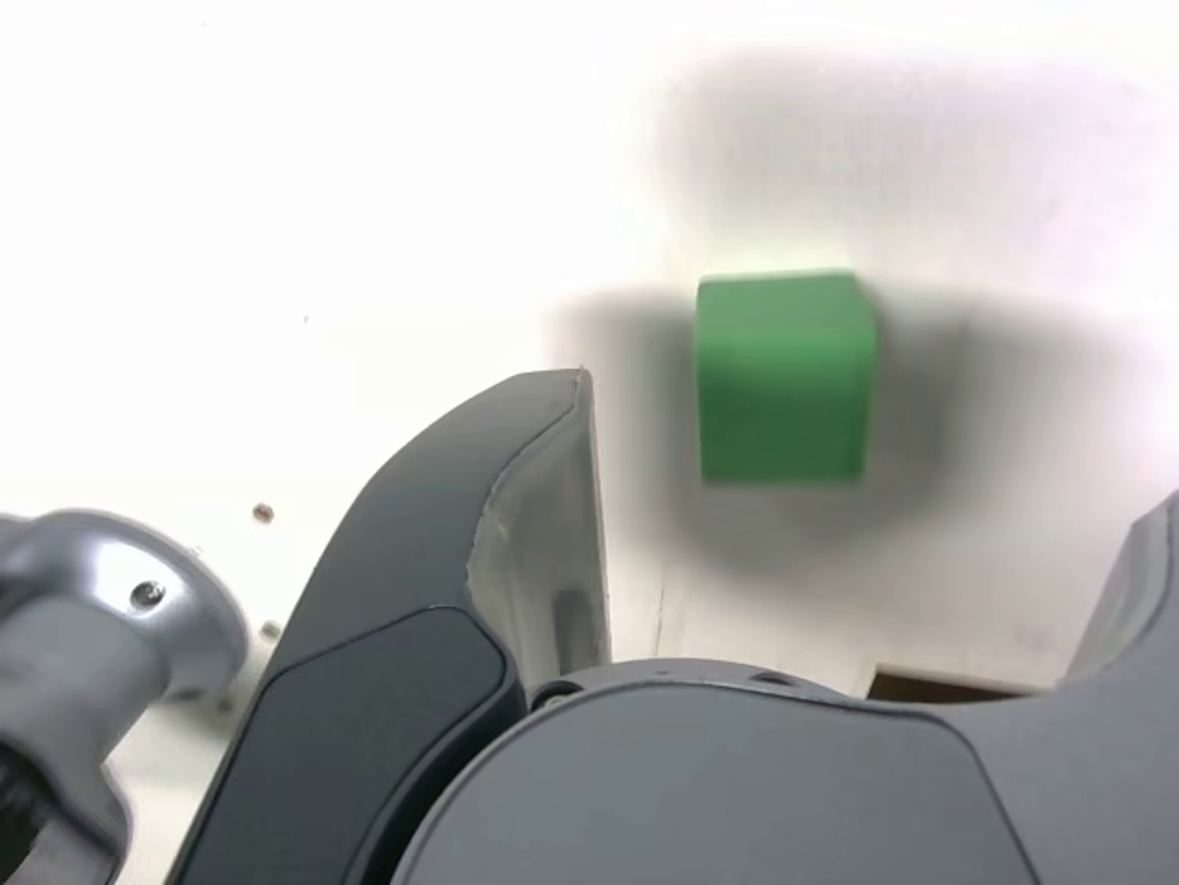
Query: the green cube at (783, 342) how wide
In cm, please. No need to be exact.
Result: It measures about 4 centimeters.
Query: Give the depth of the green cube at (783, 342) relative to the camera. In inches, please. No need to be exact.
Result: It's about 6 inches away.
